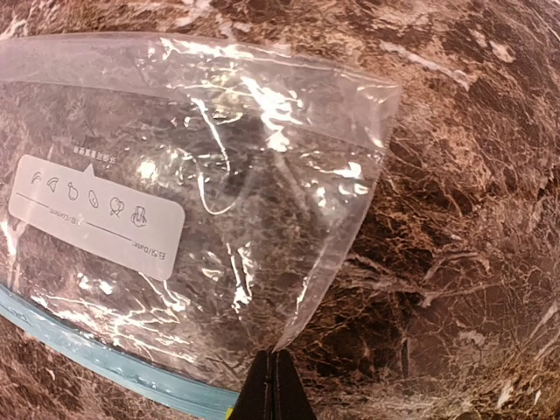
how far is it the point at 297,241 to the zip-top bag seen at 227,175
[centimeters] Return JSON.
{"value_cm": 3.2}

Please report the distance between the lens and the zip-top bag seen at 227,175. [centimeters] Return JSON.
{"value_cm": 9.9}

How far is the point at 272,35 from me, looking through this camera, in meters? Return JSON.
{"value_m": 0.101}

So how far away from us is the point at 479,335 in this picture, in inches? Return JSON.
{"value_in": 3.8}

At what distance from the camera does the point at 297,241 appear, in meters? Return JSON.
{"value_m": 0.098}

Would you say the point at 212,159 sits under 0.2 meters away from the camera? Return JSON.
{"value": true}

